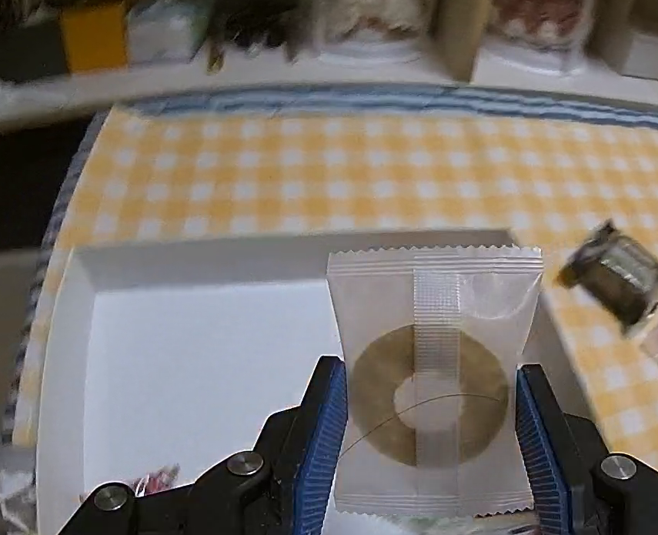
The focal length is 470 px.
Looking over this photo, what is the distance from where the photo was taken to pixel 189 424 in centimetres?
27.5

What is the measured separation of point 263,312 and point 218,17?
0.485 metres

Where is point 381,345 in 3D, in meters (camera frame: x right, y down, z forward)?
(0.013, 0.019, 0.119)

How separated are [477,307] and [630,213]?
410mm

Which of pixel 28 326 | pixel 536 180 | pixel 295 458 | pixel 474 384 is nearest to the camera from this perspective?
pixel 295 458

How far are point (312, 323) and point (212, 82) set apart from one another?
33.4cm

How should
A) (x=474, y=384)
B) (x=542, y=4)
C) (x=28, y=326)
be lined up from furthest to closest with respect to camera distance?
(x=542, y=4), (x=28, y=326), (x=474, y=384)

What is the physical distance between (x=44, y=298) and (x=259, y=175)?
209 millimetres

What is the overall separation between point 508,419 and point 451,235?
0.796 feet

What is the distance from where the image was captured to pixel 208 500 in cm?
7.1

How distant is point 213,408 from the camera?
0.283 meters

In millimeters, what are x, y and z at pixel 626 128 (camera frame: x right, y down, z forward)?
(351, -170, 479)

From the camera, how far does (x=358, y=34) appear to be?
1.744ft

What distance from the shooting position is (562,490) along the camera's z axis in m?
0.066

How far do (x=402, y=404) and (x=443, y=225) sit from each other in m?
0.294

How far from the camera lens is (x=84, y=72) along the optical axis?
53.7cm

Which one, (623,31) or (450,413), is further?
(623,31)

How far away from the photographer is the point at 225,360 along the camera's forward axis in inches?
11.96

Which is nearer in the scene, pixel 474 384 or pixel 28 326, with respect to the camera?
pixel 474 384

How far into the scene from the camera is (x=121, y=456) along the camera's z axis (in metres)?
0.257

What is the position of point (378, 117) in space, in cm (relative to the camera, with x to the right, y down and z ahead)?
(4.6, -14.9, 46.3)

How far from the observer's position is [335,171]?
420 mm

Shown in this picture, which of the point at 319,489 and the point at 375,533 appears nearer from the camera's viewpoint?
the point at 319,489
